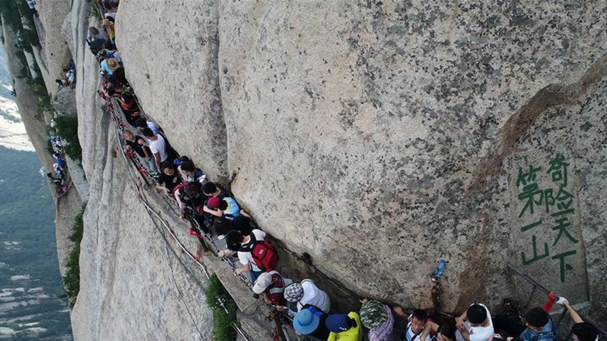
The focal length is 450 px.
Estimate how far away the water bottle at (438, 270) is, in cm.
514.5
